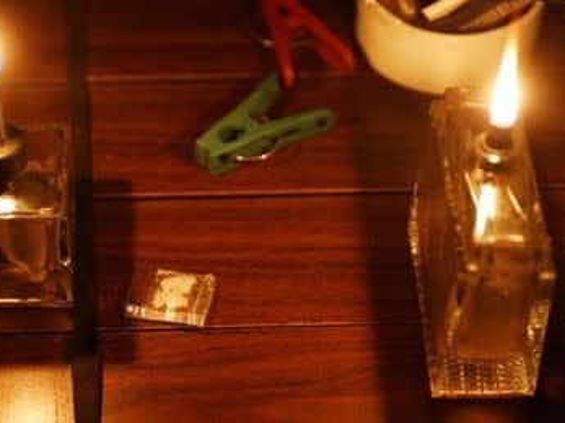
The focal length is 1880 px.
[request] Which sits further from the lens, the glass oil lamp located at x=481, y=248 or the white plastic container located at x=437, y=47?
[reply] white plastic container
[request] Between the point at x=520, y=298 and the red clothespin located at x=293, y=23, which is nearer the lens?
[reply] point at x=520, y=298
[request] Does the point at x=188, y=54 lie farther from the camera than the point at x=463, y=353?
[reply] yes
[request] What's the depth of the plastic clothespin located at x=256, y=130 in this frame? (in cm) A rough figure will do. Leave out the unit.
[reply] 93
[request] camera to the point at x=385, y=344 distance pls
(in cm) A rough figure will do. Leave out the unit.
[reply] 86
